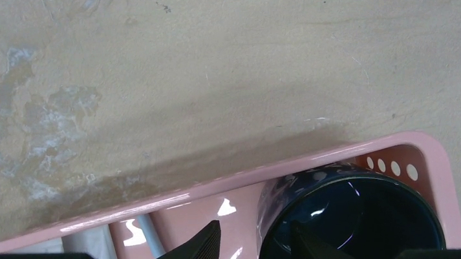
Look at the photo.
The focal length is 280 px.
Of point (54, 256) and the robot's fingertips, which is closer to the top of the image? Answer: The robot's fingertips
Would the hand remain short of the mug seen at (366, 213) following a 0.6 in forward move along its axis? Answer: Yep
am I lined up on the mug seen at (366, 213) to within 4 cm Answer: Nope
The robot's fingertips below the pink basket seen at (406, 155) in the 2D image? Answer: Yep
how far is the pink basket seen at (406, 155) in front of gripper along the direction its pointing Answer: About 17 mm
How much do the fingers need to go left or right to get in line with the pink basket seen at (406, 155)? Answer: Right by 75 mm
